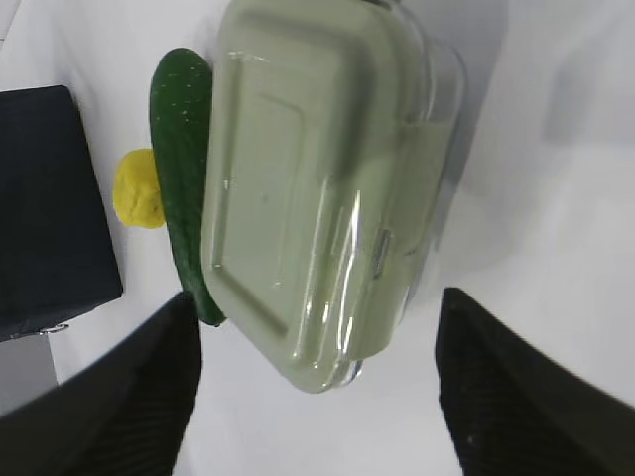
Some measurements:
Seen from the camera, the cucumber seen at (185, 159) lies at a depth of 27.7 cm.
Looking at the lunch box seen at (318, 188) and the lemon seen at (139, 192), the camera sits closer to the lunch box.
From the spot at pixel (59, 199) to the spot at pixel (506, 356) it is 48.6 cm.
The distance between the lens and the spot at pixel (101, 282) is 48.8 cm.
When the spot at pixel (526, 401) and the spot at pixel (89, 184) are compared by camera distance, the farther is the spot at pixel (89, 184).
